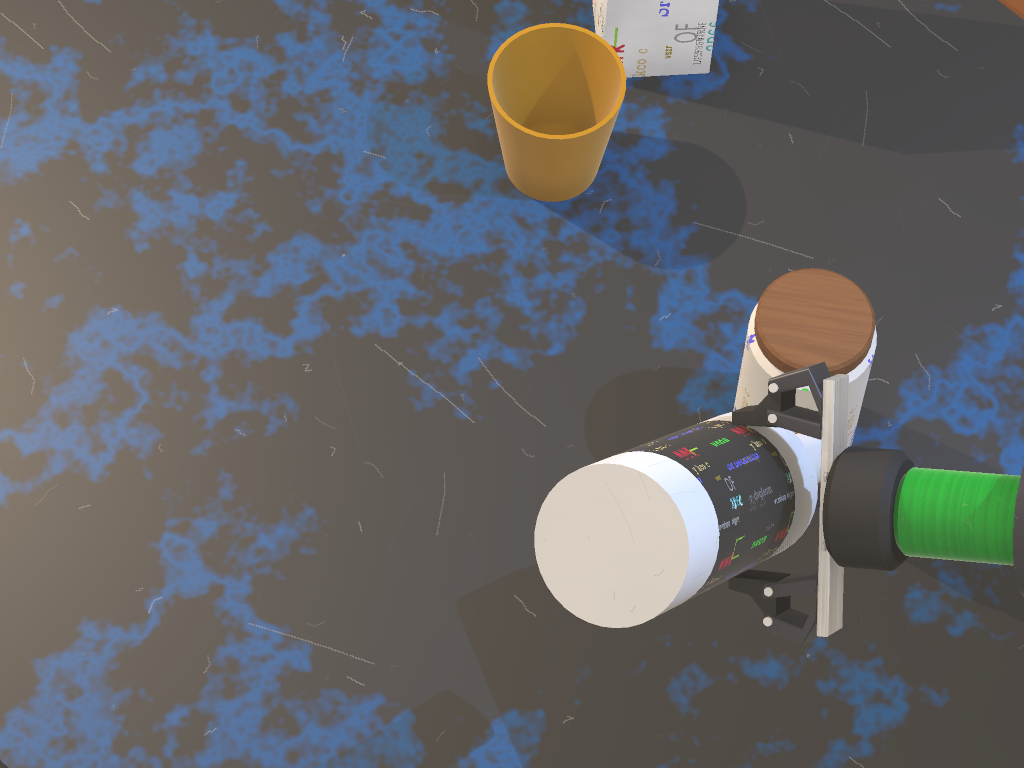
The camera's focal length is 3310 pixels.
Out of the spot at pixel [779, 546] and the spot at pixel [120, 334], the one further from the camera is the spot at pixel [120, 334].
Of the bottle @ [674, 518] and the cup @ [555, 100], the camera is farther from the cup.
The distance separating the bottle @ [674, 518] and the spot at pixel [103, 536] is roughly 0.62 m.
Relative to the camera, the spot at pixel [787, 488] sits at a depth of 1.62 m.
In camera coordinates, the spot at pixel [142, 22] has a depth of 2.21 m.
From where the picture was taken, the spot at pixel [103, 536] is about 2.02 m away.
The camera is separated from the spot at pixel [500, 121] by 2.08 m.
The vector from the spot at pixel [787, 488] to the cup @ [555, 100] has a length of 0.59 m.
